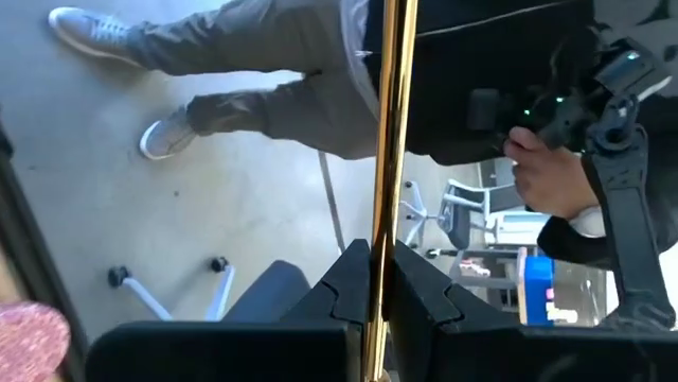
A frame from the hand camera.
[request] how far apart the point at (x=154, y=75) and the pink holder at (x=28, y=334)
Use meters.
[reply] 1.17 m
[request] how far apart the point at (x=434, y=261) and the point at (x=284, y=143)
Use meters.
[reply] 2.26 m
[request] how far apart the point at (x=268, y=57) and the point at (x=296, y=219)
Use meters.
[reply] 1.15 m
